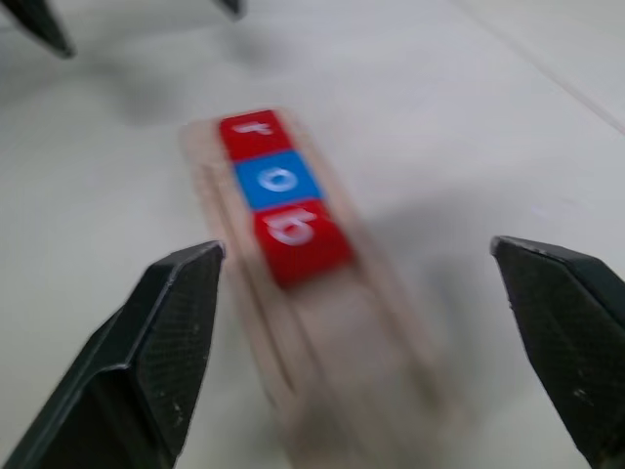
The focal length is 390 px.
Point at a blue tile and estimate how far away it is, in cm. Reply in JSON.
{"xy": [276, 180], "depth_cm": 16.9}
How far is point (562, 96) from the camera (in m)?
0.228
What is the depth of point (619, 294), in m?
0.064
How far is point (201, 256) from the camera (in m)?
0.087
